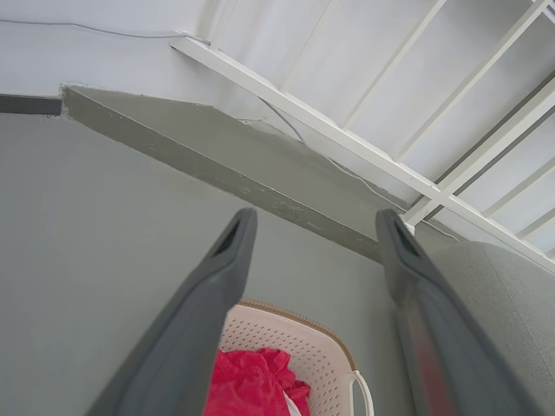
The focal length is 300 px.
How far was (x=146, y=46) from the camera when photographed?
2.239ft

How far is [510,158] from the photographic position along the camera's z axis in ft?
3.196

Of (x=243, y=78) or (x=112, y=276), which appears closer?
(x=112, y=276)

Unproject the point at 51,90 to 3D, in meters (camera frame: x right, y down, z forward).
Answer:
(-0.489, -0.255, 0.665)

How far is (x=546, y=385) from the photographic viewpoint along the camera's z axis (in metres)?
0.395

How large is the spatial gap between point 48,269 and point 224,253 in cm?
54.3

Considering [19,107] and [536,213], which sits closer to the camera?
[19,107]

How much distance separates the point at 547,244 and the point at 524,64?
67.8cm

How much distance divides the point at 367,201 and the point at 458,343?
97.4cm

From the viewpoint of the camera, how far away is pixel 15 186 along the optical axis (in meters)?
0.555

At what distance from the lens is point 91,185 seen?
631 mm

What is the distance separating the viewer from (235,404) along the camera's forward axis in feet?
1.328

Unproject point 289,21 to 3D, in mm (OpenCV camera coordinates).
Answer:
(33, -520, 806)

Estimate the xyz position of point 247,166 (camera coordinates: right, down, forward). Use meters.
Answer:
(-0.078, -0.112, 0.803)

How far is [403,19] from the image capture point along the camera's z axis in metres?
0.766

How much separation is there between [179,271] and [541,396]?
2.064ft

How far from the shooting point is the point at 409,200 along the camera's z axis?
1.112 metres

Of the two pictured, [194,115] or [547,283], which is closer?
[547,283]

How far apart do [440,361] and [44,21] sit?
2.539 feet

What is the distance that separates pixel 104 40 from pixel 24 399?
643 millimetres

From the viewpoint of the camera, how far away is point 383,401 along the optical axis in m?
0.603
